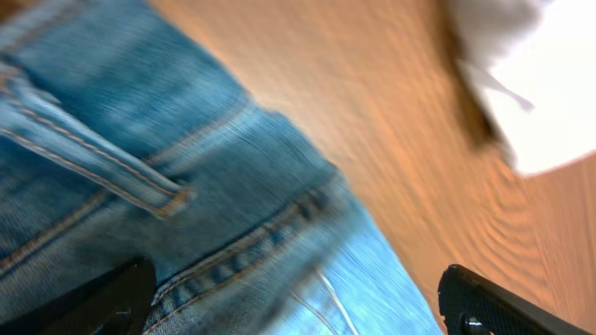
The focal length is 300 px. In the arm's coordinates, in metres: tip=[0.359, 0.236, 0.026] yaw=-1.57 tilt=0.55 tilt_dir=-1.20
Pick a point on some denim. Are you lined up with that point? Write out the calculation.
Denim: at (155, 170)
Where the gripper would land: (254, 231)
Offset right in the picture ≈ -0.034 m
Offset up in the picture ≈ 0.030 m
Picture right, in the arm's axes = (cos(yaw), sin(yaw)) = (cos(-1.57), sin(-1.57)) = (0.001, -1.000)
Picture up, in the arm's axes = (-sin(yaw), cos(yaw)) = (1.000, 0.001)
Move = offset right * picture right + offset up * picture up = -0.034 * (0.001, -1.000) + 0.030 * (1.000, 0.001) = (0.030, 0.034) m
Goal = tip + move = (0.359, 0.236) + (0.030, 0.034) = (0.389, 0.270) m
Length of the move = sqrt(0.030^2 + 0.034^2) = 0.045 m
Lined up (within 0.02 m)? 0.045 >= 0.02, so no
